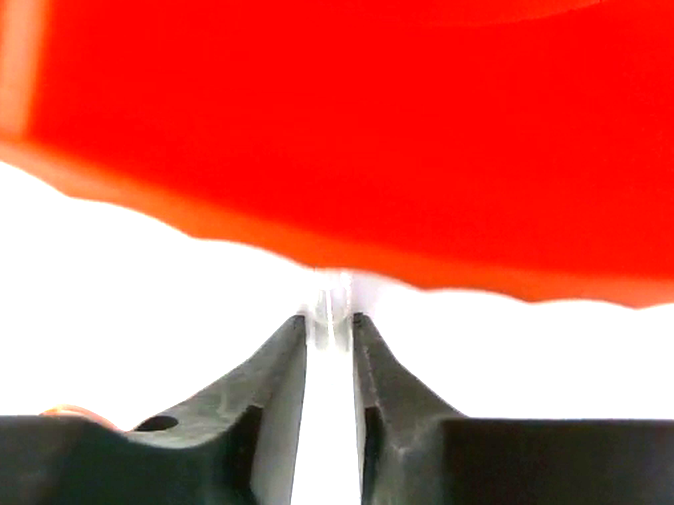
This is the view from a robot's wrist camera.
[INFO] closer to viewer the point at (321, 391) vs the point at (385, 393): the point at (385, 393)
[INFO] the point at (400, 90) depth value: 113 millimeters
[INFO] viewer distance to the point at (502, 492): 30 millimeters
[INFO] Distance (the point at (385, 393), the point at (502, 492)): 58 millimeters
